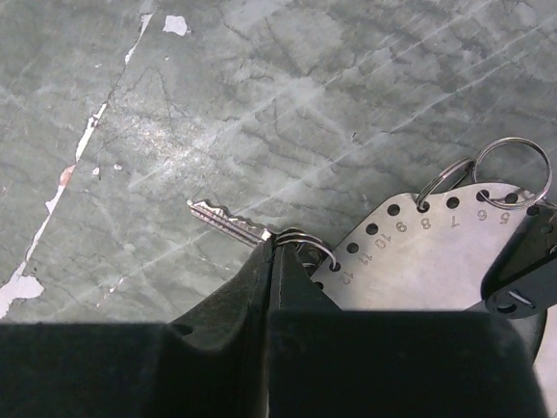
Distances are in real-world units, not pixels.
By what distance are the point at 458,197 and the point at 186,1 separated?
0.108 m

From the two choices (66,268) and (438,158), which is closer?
(438,158)

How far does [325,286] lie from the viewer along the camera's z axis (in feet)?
0.497

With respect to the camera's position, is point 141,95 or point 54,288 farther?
point 54,288

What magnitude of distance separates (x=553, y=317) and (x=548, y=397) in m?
0.038

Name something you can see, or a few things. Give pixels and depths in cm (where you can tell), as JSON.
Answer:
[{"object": "black fob", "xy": [555, 259], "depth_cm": 12.9}, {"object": "keyring", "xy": [445, 259]}, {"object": "key blade", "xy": [225, 222], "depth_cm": 15.6}]

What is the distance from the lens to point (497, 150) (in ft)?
0.439

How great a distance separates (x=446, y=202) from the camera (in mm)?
137

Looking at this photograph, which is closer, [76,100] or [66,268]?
[76,100]

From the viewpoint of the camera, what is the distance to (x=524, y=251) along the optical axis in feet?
0.454

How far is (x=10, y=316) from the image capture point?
0.186m

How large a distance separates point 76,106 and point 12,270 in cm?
7.9

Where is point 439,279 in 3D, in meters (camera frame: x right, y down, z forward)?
(0.057, 0.025, 0.147)

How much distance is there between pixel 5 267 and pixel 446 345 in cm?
19.2

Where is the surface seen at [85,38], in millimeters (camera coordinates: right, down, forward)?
(-64, -56, 138)

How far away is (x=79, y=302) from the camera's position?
17.8 cm

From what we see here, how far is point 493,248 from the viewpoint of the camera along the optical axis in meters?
0.141

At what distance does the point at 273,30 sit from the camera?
0.130 m
